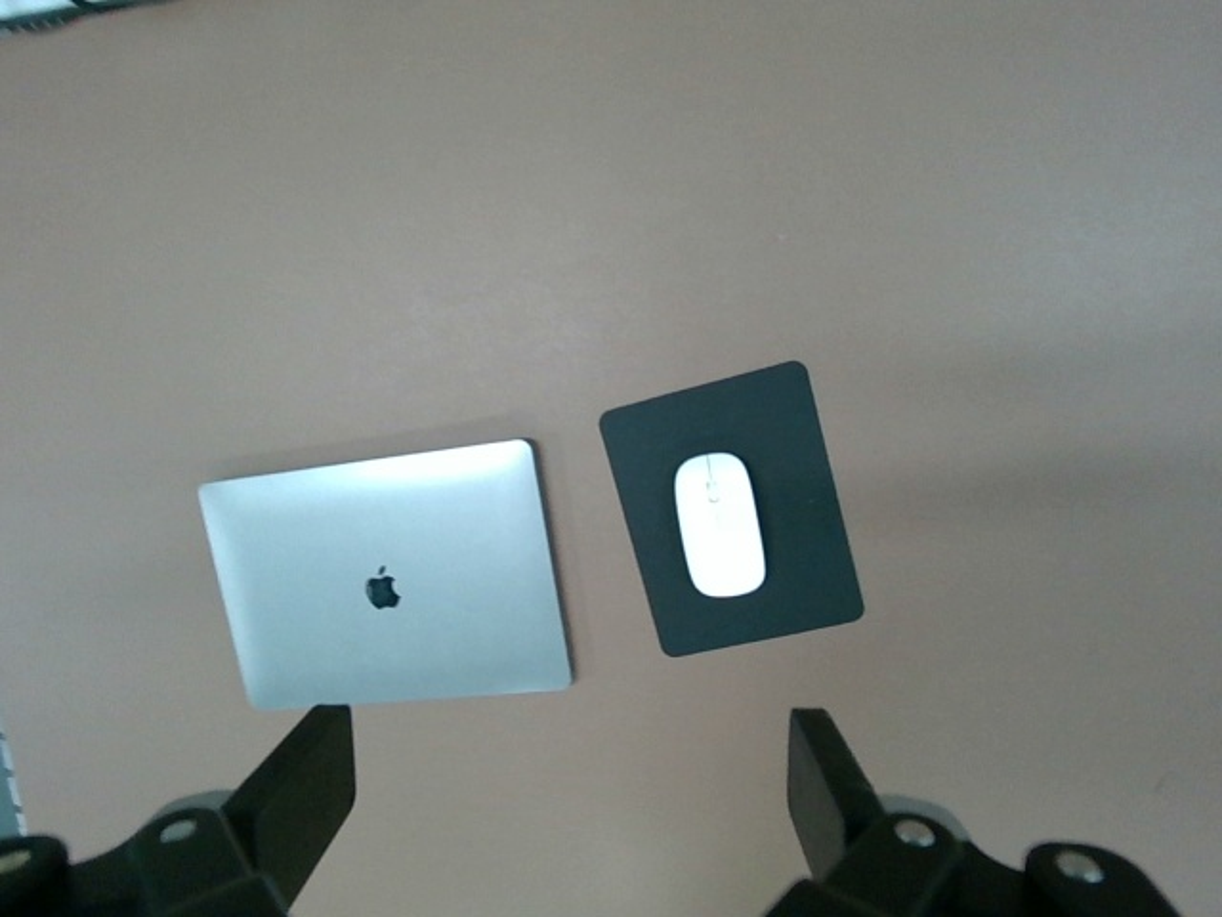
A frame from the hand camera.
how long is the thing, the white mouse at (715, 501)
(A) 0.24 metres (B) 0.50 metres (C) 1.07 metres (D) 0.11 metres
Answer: D
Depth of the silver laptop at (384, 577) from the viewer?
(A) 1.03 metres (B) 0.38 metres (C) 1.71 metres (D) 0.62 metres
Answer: D
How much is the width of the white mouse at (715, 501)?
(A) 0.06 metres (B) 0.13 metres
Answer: A
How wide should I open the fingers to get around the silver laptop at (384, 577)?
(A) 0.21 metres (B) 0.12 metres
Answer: A
